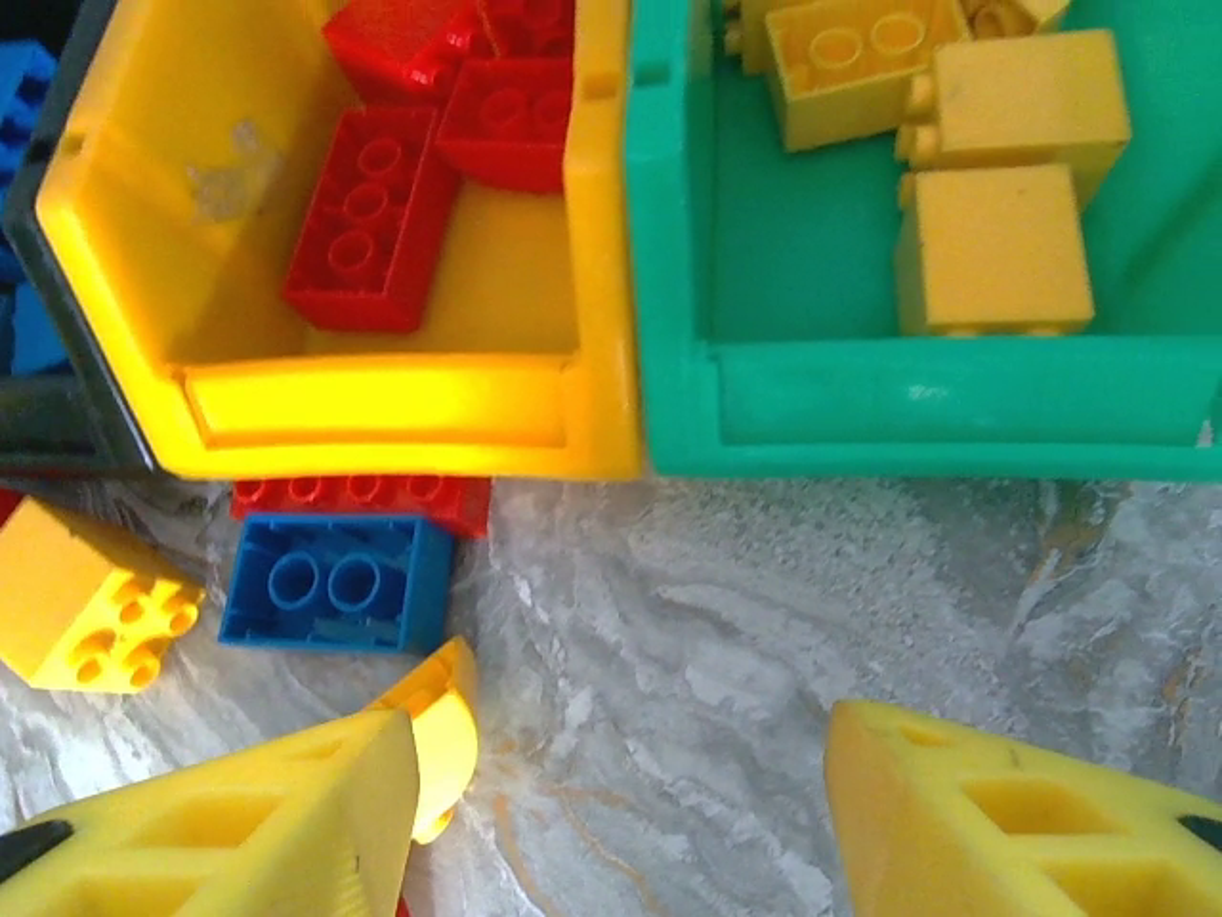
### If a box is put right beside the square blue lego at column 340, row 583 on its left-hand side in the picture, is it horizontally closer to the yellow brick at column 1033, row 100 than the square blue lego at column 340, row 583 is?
no

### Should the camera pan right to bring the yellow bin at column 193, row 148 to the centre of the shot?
no

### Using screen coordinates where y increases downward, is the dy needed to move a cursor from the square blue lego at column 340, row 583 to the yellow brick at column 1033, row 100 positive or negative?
negative

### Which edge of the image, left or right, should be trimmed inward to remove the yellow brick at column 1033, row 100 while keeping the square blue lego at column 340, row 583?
right

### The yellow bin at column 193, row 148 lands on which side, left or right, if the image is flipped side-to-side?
right

